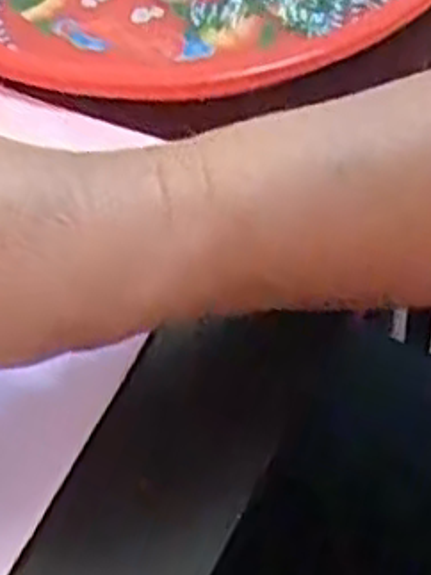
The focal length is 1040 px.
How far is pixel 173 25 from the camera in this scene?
0.374 metres

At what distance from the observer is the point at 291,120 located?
0.262m

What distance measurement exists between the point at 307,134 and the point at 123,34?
0.464ft

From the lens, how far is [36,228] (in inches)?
8.66

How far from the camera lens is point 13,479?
0.291 meters

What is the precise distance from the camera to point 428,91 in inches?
10.91

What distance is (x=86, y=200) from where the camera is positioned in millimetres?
226

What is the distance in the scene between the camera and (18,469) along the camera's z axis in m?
0.293

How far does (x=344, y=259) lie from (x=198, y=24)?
14.7 cm

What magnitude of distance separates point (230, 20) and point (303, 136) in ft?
0.429

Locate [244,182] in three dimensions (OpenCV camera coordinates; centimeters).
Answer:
(0.7, -2.5, 24.2)

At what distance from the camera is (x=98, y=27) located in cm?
37.8

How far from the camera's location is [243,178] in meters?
0.243

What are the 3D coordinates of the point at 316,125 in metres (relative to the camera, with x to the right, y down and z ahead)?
(0.025, -0.041, 0.259)

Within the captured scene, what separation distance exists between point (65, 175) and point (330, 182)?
64 millimetres

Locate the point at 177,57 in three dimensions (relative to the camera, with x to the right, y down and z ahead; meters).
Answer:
(-0.014, -0.082, 0.366)
